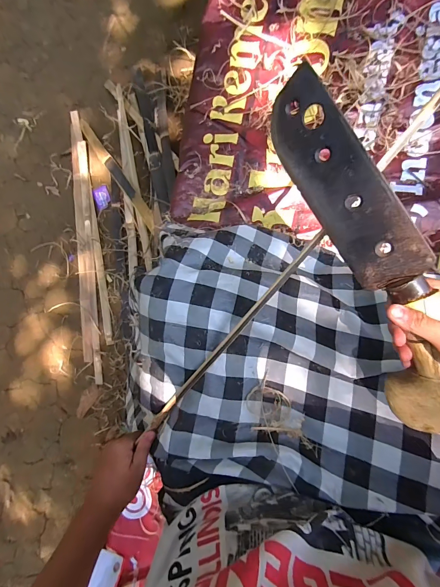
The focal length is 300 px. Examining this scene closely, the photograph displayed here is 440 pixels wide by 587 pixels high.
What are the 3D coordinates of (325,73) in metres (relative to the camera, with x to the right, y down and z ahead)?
(0.205, -0.424, 0.574)

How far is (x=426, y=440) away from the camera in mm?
346

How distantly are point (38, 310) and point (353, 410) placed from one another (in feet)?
3.807

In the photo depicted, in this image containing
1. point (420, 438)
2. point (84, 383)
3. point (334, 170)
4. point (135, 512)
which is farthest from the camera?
point (84, 383)

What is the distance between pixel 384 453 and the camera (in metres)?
0.360

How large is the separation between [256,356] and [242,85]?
0.558 meters

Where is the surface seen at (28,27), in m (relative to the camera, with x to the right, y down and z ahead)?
(-0.757, -1.051, 1.172)

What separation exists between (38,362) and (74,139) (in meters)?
0.857

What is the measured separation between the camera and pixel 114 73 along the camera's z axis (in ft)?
3.667

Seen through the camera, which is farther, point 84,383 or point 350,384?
point 84,383

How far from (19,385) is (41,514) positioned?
47.0 centimetres

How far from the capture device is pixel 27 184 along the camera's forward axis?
1.139 metres

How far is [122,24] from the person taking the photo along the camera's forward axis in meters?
1.109

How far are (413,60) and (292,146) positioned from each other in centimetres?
48.3

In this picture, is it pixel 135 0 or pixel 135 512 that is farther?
pixel 135 0

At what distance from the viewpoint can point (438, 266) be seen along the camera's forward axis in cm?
52.7

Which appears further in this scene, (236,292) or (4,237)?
(4,237)

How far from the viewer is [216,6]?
2.026 feet

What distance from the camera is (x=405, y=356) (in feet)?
0.968

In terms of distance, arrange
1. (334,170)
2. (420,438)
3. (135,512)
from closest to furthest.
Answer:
(334,170) < (420,438) < (135,512)

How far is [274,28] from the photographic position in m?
0.599

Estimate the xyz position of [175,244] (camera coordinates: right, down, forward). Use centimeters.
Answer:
(-6.6, -7.2, 43.6)

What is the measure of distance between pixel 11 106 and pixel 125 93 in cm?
50.8
